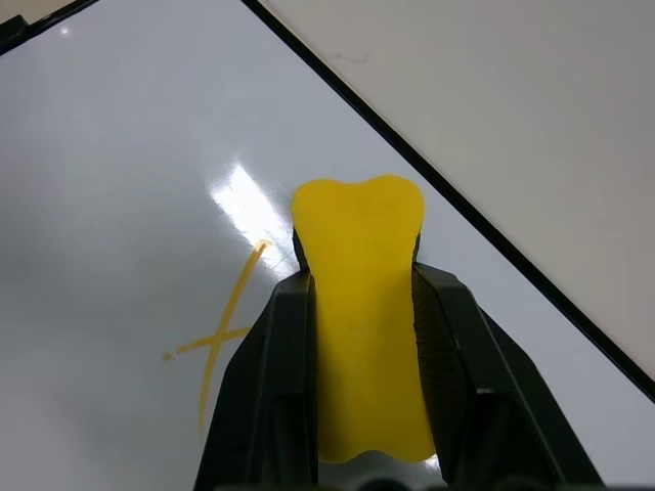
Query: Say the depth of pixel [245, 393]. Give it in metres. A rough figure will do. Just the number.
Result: 0.06
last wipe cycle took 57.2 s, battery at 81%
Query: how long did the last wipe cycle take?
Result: 57.2 s
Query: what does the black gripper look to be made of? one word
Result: plastic
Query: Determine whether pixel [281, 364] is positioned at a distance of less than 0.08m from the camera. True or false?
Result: true
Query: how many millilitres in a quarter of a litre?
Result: 250 ml
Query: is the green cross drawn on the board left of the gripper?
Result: it's left of it, but yellow-orange, not green
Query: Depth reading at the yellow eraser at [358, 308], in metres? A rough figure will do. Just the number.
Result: 0.09
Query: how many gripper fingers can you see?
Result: two
